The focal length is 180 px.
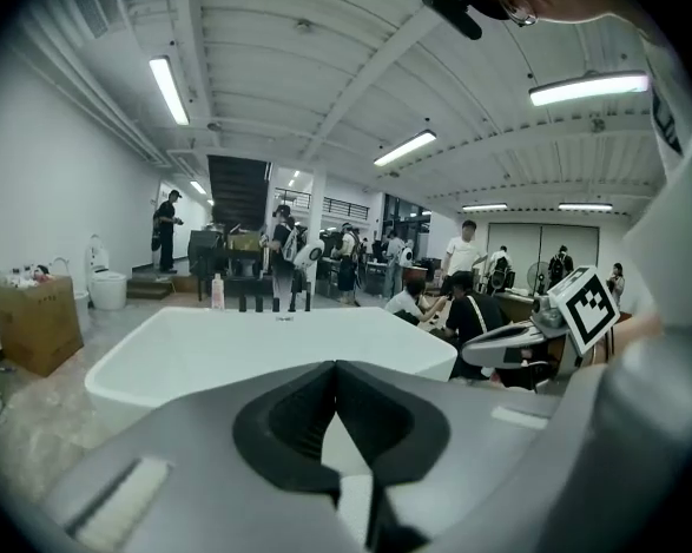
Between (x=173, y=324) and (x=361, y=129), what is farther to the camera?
(x=361, y=129)

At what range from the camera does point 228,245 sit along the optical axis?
2.82 m

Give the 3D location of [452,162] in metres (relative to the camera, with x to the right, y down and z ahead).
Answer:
(2.104, -2.239, 2.877)

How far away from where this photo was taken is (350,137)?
8.770 ft

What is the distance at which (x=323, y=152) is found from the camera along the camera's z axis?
3.23m

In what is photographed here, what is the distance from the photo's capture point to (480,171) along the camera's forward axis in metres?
2.91

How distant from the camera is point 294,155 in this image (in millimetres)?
3175

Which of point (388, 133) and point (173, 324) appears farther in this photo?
point (388, 133)

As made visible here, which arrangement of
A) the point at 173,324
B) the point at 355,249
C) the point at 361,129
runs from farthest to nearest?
1. the point at 355,249
2. the point at 361,129
3. the point at 173,324

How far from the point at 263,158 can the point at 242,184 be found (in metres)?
1.01

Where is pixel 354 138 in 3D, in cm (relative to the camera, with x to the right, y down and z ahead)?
(16.9, -244.9, 269.7)

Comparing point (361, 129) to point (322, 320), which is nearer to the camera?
point (322, 320)

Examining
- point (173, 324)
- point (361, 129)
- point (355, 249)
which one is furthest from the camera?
point (355, 249)

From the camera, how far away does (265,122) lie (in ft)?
7.14

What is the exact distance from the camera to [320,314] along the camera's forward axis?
1120 millimetres

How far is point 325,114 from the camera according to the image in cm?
208.4

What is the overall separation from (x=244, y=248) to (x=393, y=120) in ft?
10.28

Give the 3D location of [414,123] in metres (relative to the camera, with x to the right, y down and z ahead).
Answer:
(1.030, -2.251, 2.061)

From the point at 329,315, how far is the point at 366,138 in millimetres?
3119

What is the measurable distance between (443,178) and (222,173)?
5.20 meters

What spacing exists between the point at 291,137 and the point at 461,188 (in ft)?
13.68

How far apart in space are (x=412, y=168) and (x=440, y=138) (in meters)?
1.20

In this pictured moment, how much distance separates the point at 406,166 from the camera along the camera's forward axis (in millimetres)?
3488
